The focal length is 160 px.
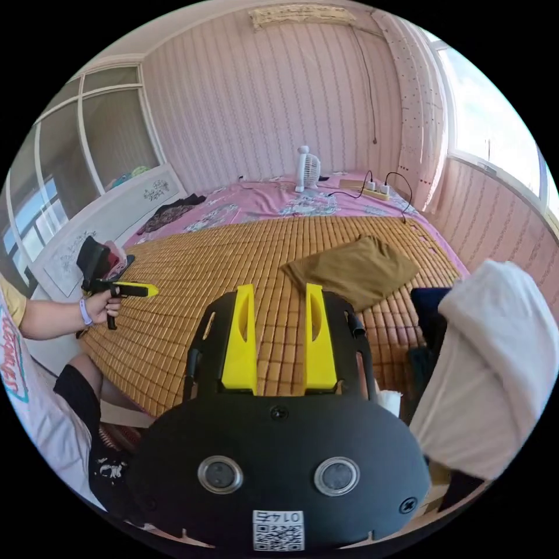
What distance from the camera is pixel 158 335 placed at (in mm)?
422

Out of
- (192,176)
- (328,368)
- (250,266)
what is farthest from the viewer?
(192,176)

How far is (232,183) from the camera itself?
5.856 ft

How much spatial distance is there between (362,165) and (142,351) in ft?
7.603

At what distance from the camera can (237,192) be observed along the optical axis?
4.528 feet

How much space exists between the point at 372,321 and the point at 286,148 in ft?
6.291

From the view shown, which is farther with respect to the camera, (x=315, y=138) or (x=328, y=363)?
(x=315, y=138)

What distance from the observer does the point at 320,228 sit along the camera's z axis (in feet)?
2.283

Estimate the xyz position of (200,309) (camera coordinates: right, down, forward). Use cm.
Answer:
(-24.7, 7.4, 47.2)

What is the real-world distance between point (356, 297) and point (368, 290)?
50 millimetres

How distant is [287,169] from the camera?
1.618m

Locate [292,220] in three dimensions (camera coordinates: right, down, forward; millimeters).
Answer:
(59, -328, 788)

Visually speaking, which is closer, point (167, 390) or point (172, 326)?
point (167, 390)

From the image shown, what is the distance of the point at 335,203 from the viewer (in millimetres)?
890

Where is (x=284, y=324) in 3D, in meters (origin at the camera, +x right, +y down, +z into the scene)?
(0.010, 0.096, 0.399)

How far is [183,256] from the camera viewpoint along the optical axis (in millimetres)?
721

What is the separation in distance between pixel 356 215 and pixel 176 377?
992 millimetres

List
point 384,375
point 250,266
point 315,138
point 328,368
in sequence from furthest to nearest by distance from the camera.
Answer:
point 315,138 → point 250,266 → point 384,375 → point 328,368

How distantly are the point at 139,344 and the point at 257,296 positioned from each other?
17.13 inches

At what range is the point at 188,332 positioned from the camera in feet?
1.375

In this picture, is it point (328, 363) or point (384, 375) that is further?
point (384, 375)

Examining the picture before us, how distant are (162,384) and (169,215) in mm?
1452

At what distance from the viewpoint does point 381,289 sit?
41.7 cm
